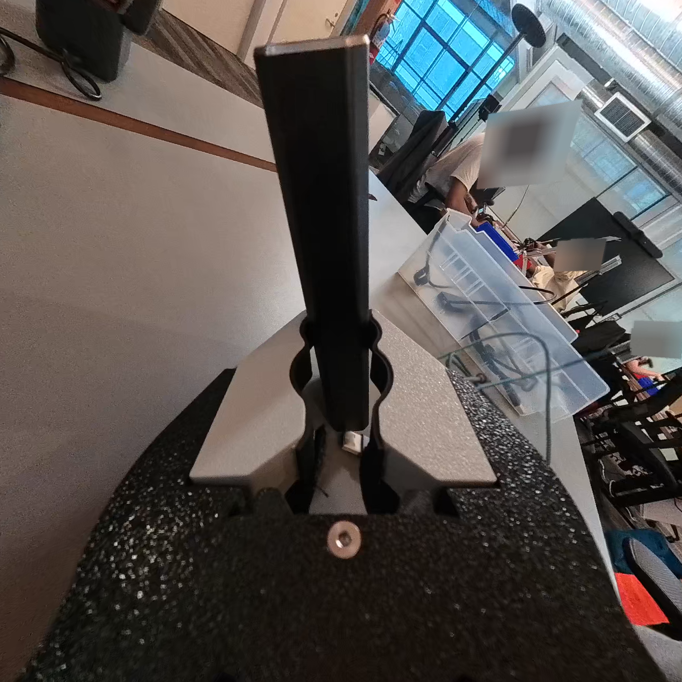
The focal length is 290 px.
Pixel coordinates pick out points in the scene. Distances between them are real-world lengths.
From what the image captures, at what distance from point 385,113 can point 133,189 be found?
4752 millimetres

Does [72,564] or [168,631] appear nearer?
[168,631]

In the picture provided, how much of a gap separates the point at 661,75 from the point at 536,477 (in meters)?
5.908

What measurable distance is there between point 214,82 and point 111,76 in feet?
10.327

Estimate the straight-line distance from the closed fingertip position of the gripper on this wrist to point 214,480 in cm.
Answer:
10.4

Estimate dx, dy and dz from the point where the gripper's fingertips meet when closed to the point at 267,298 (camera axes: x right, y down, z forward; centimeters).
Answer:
(-5.4, -1.6, 5.9)

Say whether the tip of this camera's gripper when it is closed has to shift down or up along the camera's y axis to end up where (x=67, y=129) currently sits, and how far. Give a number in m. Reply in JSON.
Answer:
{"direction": "up", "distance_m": 0.121}

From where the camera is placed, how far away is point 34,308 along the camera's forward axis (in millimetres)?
118

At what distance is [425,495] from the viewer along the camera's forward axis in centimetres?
6.0

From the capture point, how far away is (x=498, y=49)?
4191 mm

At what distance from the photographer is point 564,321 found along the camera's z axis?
48.9 cm

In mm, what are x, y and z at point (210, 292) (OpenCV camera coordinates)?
(-83, -31, 181)

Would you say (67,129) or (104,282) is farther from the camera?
(67,129)

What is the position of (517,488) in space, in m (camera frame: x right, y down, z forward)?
(0.038, 0.032, 0.061)

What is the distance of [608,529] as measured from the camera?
217.4 cm

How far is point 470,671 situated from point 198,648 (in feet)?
0.119

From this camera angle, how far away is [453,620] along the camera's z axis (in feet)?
0.135

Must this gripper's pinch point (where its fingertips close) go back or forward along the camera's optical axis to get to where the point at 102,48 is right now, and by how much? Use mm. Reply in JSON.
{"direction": "forward", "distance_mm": 69}

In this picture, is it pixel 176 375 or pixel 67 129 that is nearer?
pixel 176 375

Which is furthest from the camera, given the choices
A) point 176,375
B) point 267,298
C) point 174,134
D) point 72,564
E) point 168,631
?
point 174,134

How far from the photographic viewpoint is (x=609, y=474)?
2895mm

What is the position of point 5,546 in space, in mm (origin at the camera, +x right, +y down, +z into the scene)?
(-95, 59, 82)

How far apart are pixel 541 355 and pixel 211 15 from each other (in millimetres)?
4548

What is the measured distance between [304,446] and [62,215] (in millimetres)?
181

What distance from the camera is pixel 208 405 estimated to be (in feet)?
0.263

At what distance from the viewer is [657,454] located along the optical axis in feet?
6.415

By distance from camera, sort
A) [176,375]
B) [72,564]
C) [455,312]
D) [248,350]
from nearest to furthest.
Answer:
[72,564]
[176,375]
[248,350]
[455,312]
